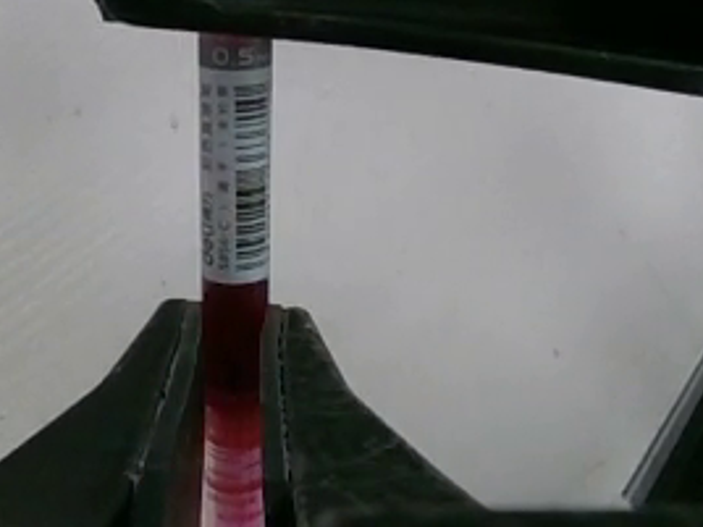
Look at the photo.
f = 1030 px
At which pixel can you see the thin red plastic pen, and how far away, in inches?
(234,145), 5.4 inches
Distance, the spot at (156,14) to the spot at (184,418)?
It's about 1.8 inches.
Check whether the distance from the camera to the spot at (90,200) is below 20 inches. Return a boolean.
True
